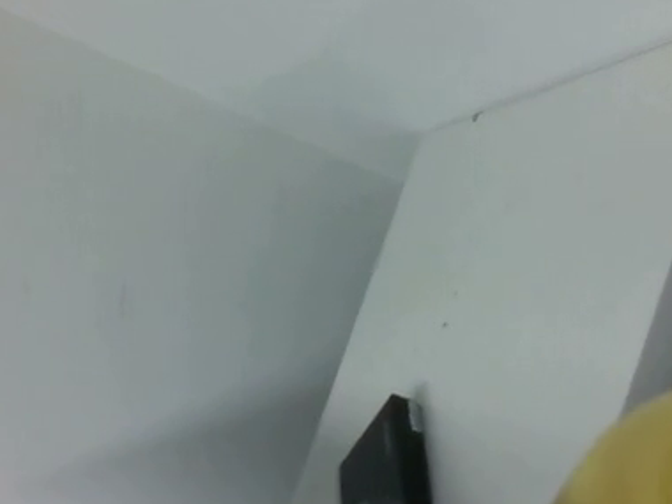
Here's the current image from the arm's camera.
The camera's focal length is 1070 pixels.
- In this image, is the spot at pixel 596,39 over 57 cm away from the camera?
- yes
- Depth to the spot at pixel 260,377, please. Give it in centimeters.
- 146.7 cm
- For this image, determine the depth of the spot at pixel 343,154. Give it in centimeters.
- 145.7 cm
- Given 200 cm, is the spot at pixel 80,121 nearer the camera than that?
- yes
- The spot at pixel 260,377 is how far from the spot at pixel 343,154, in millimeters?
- 327 mm
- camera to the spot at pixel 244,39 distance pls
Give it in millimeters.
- 1171 mm
